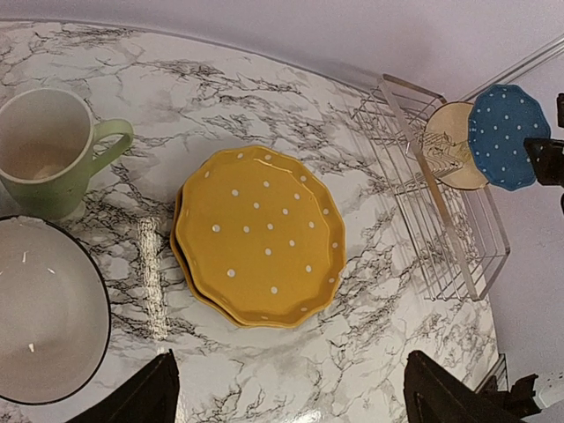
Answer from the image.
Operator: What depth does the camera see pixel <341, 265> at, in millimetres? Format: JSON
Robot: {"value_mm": 340}
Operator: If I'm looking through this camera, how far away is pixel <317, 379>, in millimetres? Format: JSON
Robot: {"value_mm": 312}
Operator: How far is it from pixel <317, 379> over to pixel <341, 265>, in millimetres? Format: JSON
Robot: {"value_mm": 139}
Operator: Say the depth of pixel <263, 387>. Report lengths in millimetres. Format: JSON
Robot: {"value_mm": 276}
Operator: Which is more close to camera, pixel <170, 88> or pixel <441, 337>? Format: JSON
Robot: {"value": "pixel <170, 88>"}
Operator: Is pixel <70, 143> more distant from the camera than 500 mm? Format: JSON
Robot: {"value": false}
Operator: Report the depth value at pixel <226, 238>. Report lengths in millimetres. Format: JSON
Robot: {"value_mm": 283}
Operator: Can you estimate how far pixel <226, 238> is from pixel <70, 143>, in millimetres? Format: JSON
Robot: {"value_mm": 171}
